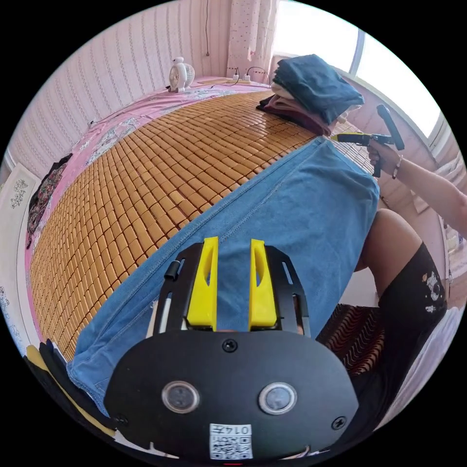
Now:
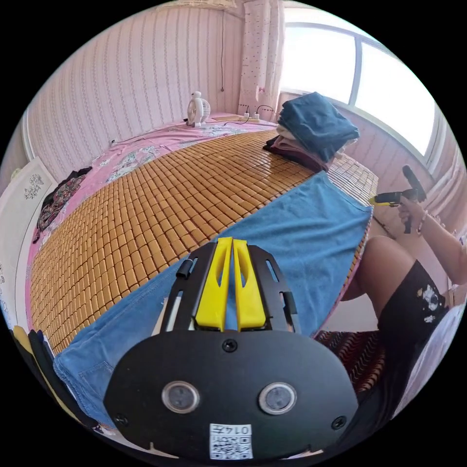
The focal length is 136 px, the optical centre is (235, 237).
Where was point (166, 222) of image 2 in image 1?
[149, 196]
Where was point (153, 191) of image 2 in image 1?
[134, 164]
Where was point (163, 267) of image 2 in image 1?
[151, 249]
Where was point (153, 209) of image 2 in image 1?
[135, 183]
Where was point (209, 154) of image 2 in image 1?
[195, 117]
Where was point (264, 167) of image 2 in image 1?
[259, 127]
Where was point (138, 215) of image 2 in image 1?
[120, 193]
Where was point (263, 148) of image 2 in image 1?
[257, 108]
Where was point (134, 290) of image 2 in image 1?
[124, 280]
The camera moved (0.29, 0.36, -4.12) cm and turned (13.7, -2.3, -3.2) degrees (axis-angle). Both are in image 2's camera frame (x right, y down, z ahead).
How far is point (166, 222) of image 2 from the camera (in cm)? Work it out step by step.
Same point in image 1: (149, 196)
Lens distortion: too large to triangulate
Depth ≈ 33.5 cm
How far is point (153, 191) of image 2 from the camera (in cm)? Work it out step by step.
Same point in image 1: (134, 164)
Lens distortion: too large to triangulate
Depth ≈ 41.5 cm
